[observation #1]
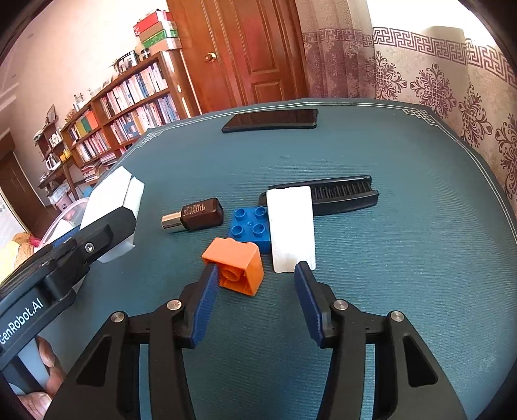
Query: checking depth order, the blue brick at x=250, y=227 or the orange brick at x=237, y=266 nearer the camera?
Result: The orange brick.
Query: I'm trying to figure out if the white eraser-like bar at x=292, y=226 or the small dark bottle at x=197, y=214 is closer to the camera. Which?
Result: The white eraser-like bar.
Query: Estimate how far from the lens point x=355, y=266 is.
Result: About 120mm.
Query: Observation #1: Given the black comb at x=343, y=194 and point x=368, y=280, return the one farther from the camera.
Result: The black comb at x=343, y=194.
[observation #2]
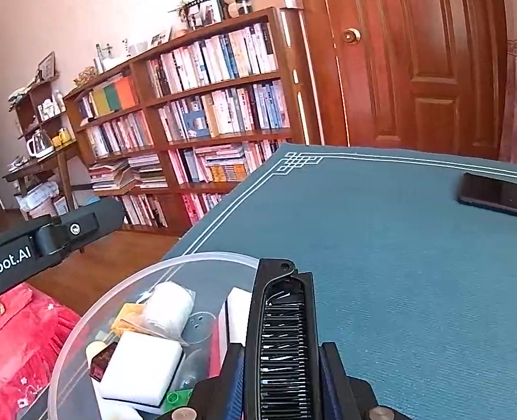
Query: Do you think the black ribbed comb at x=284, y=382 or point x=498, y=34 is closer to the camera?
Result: The black ribbed comb at x=284, y=382.
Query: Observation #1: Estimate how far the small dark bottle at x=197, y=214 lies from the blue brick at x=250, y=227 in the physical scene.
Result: About 53mm.
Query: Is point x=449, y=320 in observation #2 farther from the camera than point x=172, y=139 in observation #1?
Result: No.
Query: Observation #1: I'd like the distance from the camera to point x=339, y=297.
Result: About 109mm.
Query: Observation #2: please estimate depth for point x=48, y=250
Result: About 94mm.
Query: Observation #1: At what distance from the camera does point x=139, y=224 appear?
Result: About 207mm.
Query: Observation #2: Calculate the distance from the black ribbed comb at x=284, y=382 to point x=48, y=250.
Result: About 92mm.
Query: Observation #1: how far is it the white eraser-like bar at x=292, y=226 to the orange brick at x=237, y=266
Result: About 45mm.
